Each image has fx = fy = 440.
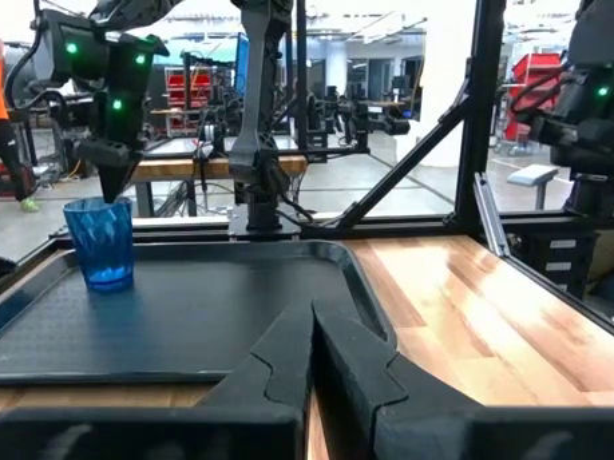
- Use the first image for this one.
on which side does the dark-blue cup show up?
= left
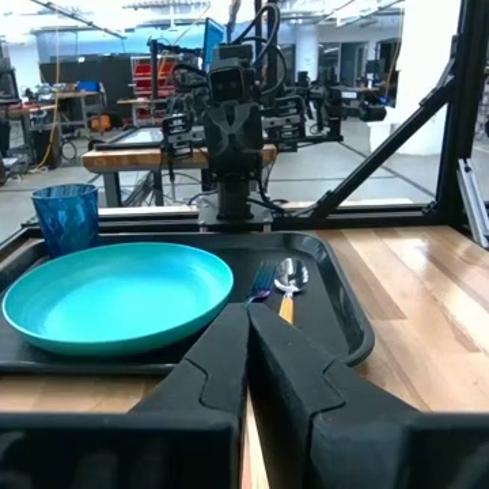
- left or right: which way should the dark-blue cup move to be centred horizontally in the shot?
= right
